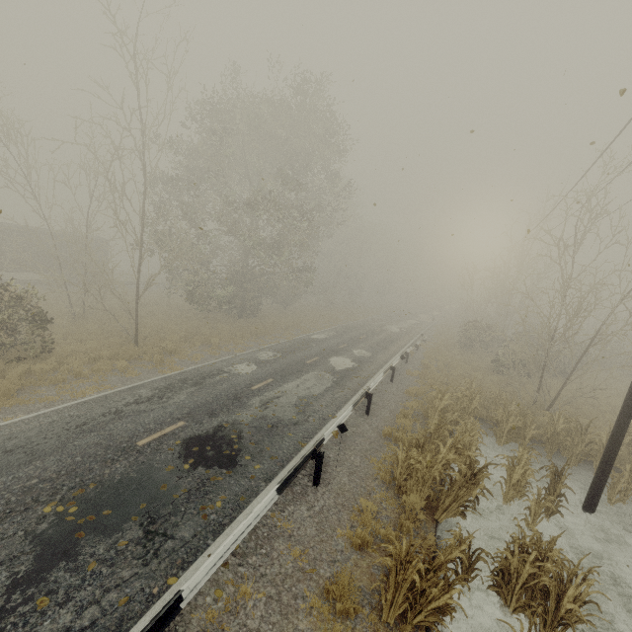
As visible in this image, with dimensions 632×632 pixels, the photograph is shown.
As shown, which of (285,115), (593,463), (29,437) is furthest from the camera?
(285,115)

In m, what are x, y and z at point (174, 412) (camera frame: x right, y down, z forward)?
(-4.57, 3.11, 10.20)

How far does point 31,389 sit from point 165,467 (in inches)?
279

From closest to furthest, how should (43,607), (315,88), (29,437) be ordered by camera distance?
(43,607)
(29,437)
(315,88)

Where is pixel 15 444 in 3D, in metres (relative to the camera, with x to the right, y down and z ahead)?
(-7.30, 3.13, 7.68)

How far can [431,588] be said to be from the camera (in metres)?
5.17

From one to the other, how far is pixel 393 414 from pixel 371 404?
105cm

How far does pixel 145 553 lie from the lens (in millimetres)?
5477

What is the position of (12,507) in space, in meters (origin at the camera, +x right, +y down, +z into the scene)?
(-5.68, 3.57, 5.91)

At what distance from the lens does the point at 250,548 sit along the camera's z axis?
6070mm

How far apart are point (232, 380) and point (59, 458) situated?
6.62m

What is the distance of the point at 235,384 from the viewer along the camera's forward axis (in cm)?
1312

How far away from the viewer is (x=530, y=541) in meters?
5.63

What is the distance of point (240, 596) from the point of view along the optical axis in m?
5.18

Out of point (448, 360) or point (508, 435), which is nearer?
point (508, 435)

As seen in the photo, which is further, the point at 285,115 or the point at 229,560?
the point at 285,115

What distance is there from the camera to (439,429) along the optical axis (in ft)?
32.9

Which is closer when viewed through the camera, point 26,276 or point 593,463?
point 593,463

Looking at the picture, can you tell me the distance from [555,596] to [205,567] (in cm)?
574

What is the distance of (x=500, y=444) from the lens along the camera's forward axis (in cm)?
1223

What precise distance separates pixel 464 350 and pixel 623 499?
19.8m

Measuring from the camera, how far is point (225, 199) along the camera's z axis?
20781 millimetres
